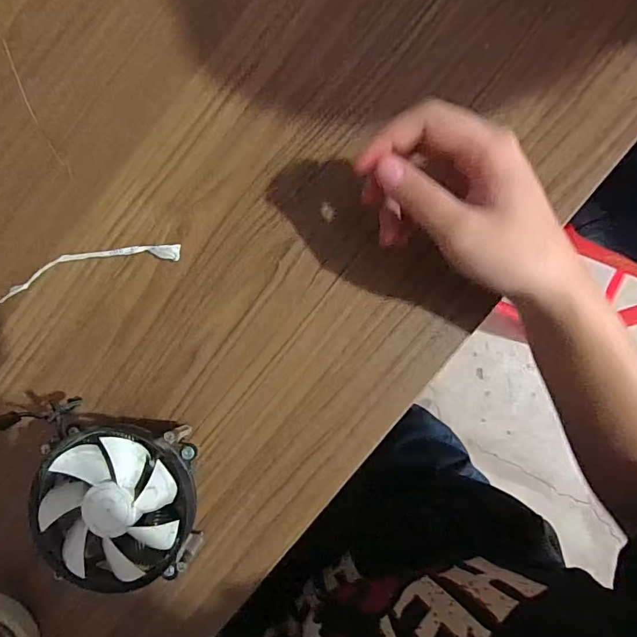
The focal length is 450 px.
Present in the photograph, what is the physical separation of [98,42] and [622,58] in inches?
13.98

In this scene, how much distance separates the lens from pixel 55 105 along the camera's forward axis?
0.33 m

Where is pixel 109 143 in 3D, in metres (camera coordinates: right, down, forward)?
(-0.155, -0.126, 0.330)

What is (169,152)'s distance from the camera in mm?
331

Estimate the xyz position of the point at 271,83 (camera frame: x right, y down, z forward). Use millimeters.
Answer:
(-37, -161, 341)

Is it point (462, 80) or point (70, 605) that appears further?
point (462, 80)

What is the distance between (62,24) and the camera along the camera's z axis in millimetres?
333

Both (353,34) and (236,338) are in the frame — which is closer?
(236,338)

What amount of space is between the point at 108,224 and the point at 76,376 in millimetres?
114

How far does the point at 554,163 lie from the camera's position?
340mm

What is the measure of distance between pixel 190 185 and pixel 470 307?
0.21 metres

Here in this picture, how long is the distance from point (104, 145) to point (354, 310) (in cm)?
21.8

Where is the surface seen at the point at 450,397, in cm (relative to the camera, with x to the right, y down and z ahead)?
(28.8, 18.7, 106.2)

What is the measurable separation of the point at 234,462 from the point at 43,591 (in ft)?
0.54

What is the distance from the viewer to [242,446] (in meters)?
0.30

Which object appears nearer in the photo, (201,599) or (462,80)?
(201,599)

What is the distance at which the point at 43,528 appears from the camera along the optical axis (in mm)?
225

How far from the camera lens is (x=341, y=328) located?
31.9 cm

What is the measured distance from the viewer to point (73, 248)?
31.4cm

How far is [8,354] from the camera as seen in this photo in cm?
30.1

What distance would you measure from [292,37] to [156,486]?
318mm
